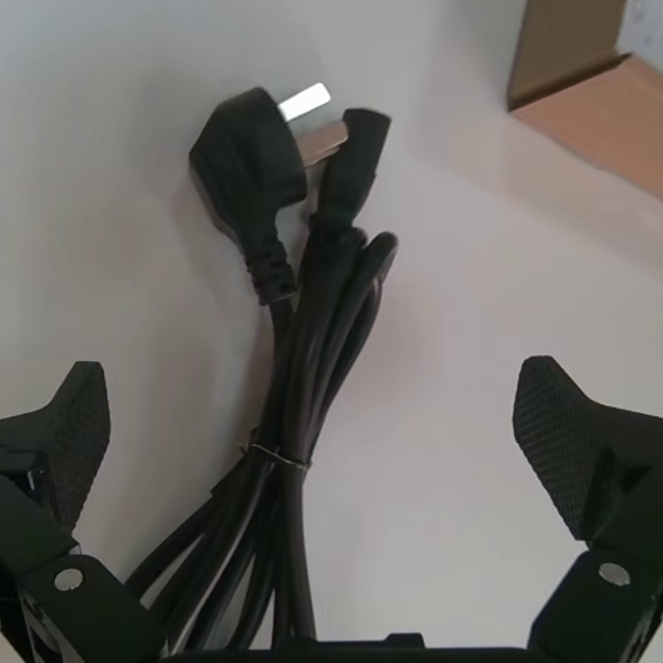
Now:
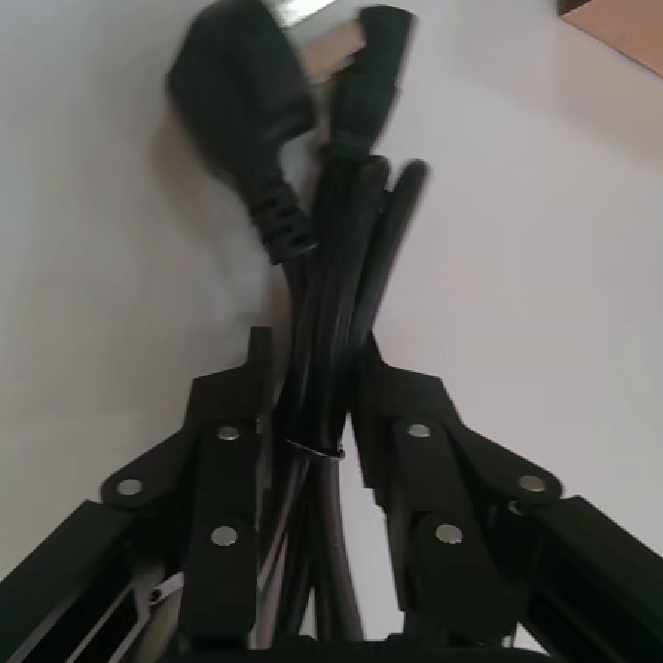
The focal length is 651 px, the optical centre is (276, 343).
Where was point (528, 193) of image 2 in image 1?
[479, 255]
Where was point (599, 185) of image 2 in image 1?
[541, 251]
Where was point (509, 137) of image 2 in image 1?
[464, 208]
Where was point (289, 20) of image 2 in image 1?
[290, 115]
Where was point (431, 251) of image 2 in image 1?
[396, 299]
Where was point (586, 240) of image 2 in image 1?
[528, 296]
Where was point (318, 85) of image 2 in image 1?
[311, 166]
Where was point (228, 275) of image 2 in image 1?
[226, 309]
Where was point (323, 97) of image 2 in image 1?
[314, 175]
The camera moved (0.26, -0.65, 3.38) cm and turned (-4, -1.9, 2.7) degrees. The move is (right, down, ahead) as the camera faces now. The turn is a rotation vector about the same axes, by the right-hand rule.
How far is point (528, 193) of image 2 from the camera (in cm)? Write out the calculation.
Match in image 1: (479, 255)
Lens distortion: small
With the camera's turn undone = (479, 255) rotated by (4, 1.9, -2.7) degrees = (500, 197)
Shift in x = 500 − 528 = -28 px
Pixels from centre = 500 − 276 = 224 px
Depth = (focal length × move right − pixels from centre × move ahead) / shift = (651 × 0.26 − 224 × 3.38) / (-28) = (169.26 − 757.12) / (-28) = -587.86 / (-28) = 21.0 cm
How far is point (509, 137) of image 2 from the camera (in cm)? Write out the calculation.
Match in image 1: (464, 208)
Lens distortion: small
With the camera's turn undone = (464, 208) rotated by (4, 1.9, -2.7) degrees = (483, 149)
Shift in x = 483 − 509 = -26 px
Pixels from centre = 483 − 276 = 207 px
Depth = (focal length × move right − pixels from centre × move ahead) / shift = (651 × 0.26 − 207 × 3.38) / (-26) = (169.26 − 699.66) / (-26) = -530.4 / (-26) = 20.4 cm
